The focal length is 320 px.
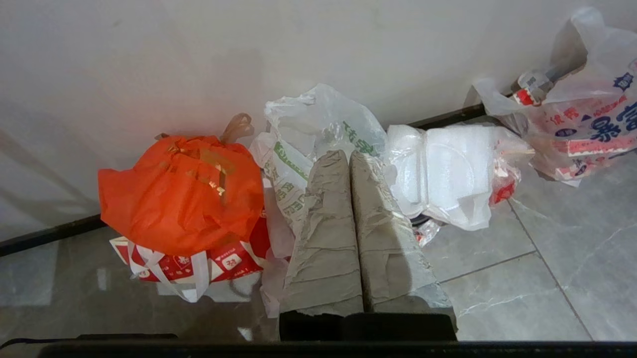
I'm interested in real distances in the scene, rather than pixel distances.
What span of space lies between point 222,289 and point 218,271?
0.386 feet

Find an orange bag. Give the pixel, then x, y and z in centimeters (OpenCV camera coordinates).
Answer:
(181, 191), at (-20.3, 1.4, 47.6)

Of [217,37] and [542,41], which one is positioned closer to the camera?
[217,37]

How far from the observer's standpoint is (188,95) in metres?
0.52

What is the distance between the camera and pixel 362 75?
0.60m

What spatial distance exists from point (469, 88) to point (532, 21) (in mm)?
176

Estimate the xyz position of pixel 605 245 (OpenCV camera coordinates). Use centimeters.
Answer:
(62.9, 14.0, 69.8)

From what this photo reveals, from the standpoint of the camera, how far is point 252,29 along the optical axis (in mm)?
449

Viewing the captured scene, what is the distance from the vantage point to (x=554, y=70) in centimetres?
77.7

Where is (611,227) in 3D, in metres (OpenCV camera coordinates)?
(0.658, 0.102, 0.715)

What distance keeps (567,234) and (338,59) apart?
0.64m

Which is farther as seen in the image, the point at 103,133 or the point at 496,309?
the point at 496,309

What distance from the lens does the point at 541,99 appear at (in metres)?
0.72

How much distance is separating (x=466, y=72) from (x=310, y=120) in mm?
366

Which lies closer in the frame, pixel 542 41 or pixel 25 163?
pixel 25 163

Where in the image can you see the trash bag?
(318, 129)

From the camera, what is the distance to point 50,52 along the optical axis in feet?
1.29

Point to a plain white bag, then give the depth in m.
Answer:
(447, 174), 0.639 m

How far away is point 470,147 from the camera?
65.3 centimetres

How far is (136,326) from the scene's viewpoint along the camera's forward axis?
671 millimetres
